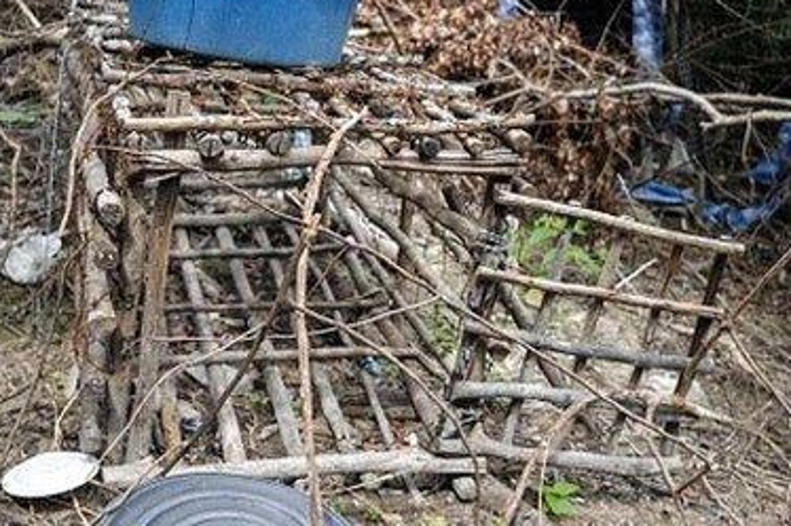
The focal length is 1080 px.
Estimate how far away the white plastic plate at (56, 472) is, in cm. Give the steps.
Endpoints: (0, 486), (99, 462)
True span ≈ 28.6 cm
Span in the image = sqrt((99 - 0)^2 + (486 - 462)^2) = 102 px
Depth = focal length * true span / span in the image = 1080 * 28.6 / 102 = 302.8 cm
